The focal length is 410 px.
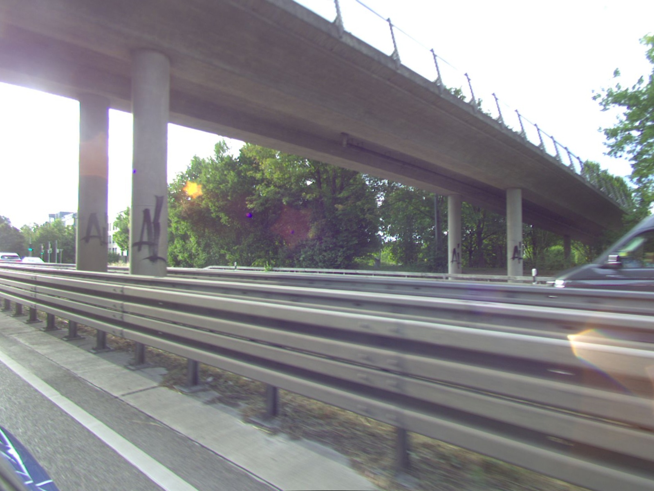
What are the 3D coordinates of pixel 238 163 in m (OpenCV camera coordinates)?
(-6.28, -5.67, 29.15)

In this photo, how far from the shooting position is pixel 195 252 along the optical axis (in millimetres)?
37136

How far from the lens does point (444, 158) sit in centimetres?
1346

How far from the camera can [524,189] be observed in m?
17.8

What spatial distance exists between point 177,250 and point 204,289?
108ft

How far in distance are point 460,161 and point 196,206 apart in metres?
25.4

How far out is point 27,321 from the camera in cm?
882

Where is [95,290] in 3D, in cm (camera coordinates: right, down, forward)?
(-314, 59, 559)

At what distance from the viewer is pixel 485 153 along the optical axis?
14.1 m

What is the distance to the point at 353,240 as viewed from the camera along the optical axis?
2451 cm

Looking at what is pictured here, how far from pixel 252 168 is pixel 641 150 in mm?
21445

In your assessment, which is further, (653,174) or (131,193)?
(653,174)

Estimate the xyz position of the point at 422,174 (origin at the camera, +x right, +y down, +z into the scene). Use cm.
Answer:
(398, -287, 1681)

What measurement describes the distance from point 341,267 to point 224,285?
58.9 feet

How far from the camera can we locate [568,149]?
58.4 ft

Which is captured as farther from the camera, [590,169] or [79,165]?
[590,169]

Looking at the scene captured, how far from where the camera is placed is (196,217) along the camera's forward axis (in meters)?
34.9

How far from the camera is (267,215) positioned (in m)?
30.2

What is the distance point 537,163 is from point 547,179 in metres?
2.41

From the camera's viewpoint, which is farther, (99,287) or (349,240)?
(349,240)

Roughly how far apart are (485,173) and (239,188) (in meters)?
16.9

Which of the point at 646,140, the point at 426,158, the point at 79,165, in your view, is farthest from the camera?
the point at 646,140

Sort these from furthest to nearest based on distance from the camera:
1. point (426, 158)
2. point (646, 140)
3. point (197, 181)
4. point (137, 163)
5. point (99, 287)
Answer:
point (197, 181) → point (646, 140) → point (426, 158) → point (137, 163) → point (99, 287)
